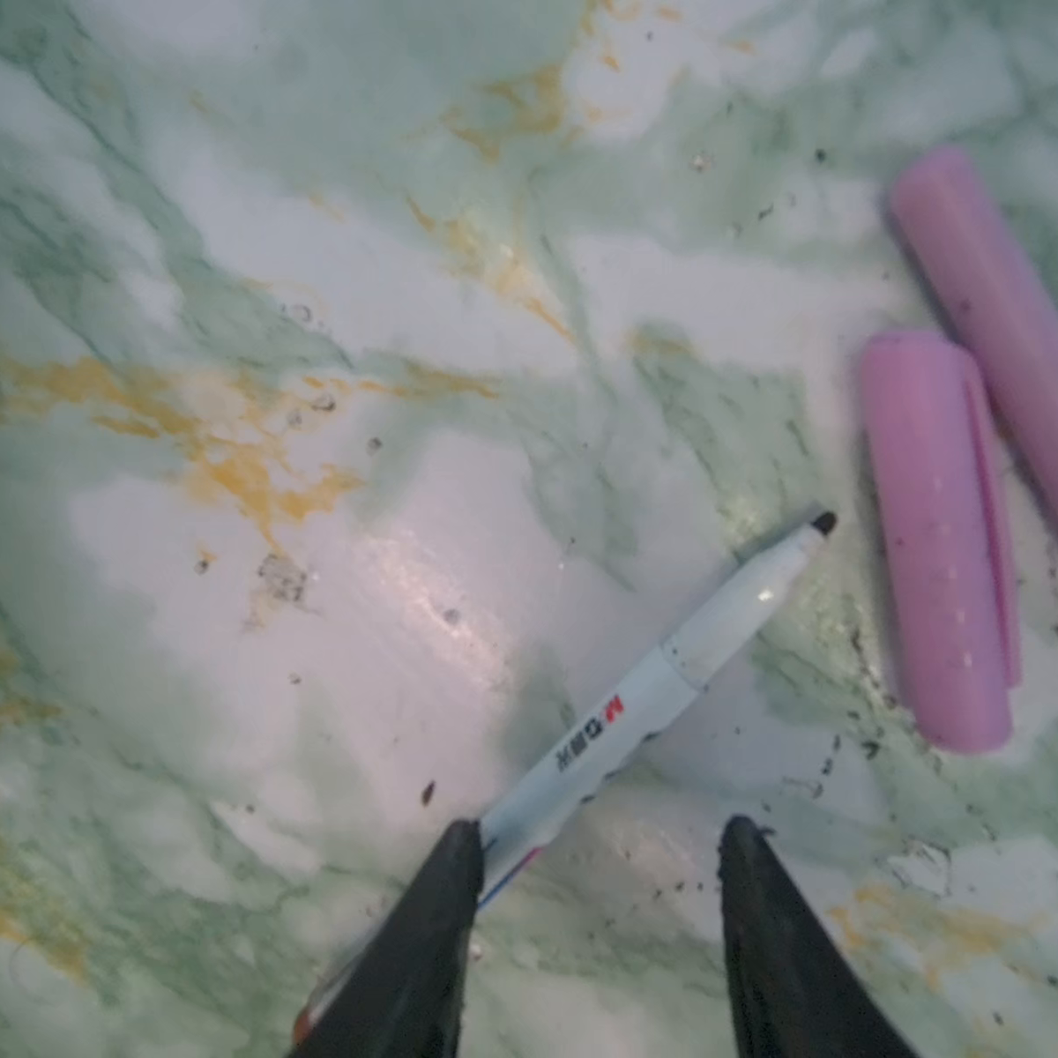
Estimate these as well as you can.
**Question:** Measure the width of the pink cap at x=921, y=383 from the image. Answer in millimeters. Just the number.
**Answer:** 18

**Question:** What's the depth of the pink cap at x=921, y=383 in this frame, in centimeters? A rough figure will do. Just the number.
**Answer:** 8

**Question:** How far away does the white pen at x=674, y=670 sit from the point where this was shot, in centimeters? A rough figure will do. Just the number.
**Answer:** 10

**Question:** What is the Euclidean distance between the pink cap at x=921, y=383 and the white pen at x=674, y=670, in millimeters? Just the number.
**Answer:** 53

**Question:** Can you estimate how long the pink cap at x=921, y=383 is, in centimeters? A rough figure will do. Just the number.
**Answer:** 6

